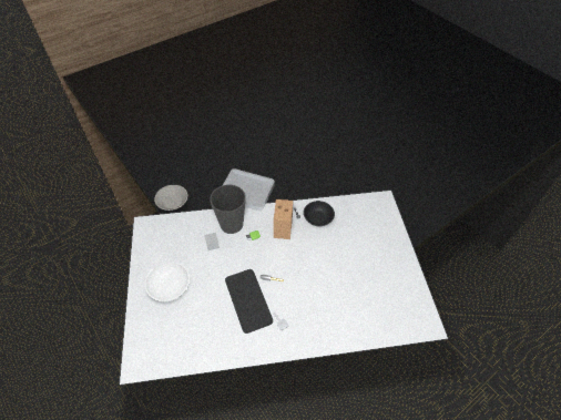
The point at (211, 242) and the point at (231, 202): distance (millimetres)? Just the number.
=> 113
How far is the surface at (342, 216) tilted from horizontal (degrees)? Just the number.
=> 0
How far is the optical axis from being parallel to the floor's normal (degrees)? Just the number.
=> 37
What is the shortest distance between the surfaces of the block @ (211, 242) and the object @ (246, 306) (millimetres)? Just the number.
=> 84
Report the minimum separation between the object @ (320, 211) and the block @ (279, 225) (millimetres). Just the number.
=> 27
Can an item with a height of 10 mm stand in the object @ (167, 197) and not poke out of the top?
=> yep
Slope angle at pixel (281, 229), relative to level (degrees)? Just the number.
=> 90
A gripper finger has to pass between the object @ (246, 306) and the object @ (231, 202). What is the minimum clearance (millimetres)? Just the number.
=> 110
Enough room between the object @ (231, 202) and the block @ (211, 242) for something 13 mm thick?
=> yep
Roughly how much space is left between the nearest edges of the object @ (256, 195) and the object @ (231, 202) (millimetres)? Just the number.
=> 31
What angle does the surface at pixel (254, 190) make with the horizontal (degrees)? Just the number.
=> 0
